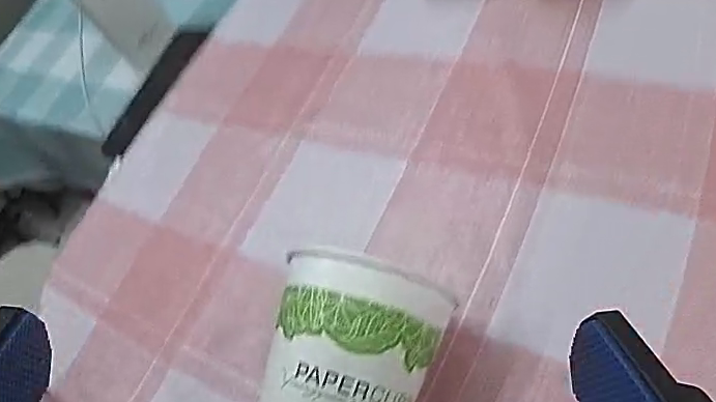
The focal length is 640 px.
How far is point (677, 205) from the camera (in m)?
0.26
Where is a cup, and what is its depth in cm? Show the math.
Position in the image: (359, 325)
Endpoints: (271, 342), (418, 394)
Apparent size = sqrt((418 - 271)^2 + (394 - 342)^2) = 156 px
Actual size: about 6.0 cm
Distance = focal length * actual size / apparent size = 640 * 6.0 / 156 = 24.6 cm
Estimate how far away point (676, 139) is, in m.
0.28
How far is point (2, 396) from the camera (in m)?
0.09
